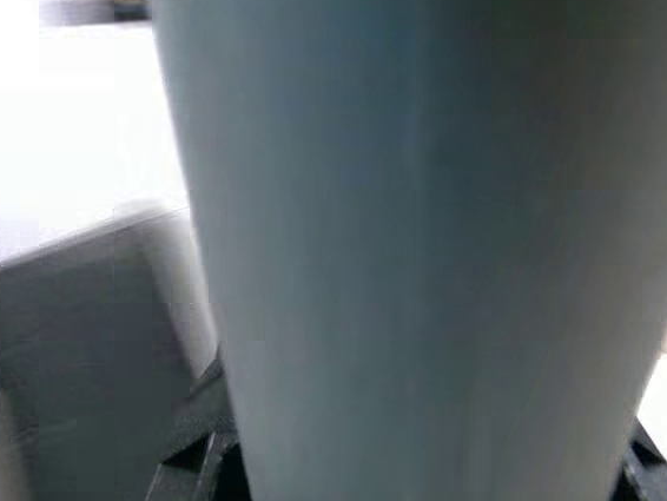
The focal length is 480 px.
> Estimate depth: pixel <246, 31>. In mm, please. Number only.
41
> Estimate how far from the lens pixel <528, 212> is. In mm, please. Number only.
43
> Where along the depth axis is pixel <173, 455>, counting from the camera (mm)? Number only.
66
